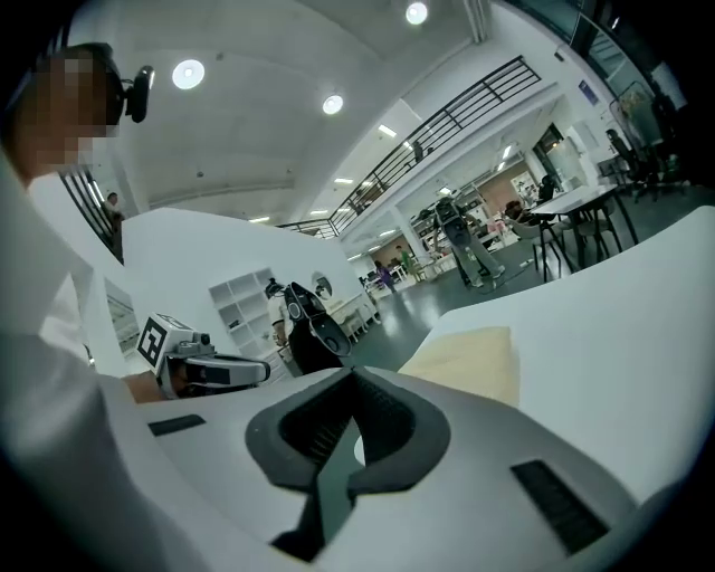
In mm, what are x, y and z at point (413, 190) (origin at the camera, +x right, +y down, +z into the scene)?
(1671, -2559, 4247)

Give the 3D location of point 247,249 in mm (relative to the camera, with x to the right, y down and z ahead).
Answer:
(-1790, -543, 2547)

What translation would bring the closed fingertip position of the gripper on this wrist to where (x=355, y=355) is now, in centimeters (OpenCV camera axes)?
(3.5, 114.8, 251.1)

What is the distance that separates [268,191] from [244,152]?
2.22 m

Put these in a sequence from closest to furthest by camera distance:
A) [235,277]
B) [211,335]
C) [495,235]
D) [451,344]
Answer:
1. [451,344]
2. [211,335]
3. [235,277]
4. [495,235]

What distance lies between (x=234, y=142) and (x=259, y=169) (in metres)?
1.51

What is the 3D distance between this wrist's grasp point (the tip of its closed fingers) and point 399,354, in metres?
2.16

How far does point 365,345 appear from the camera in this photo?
2790 mm

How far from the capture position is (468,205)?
142.78 inches

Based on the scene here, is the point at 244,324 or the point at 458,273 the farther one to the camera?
the point at 458,273

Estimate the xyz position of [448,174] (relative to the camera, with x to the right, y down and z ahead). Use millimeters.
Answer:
(2785, -3163, 4120)

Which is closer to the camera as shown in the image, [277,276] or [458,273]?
[277,276]

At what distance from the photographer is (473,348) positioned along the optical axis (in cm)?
29.8

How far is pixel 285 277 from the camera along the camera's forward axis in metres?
2.84

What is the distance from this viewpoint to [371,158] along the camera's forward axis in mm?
6732

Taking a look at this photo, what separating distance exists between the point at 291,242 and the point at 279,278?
2.823 feet

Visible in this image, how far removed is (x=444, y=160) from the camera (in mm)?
3402

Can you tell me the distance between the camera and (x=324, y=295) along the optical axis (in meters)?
3.23

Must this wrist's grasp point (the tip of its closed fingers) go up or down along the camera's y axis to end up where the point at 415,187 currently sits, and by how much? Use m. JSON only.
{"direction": "up", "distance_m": 2.674}

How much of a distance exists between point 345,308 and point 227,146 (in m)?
5.79

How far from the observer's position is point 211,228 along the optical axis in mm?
2257

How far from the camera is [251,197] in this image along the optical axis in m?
5.96

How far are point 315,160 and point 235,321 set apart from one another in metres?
6.49

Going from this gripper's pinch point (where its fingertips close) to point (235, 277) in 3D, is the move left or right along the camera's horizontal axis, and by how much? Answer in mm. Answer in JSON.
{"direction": "left", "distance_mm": 1781}

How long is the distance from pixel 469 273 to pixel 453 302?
558 mm

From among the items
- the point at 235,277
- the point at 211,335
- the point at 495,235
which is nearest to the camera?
the point at 211,335
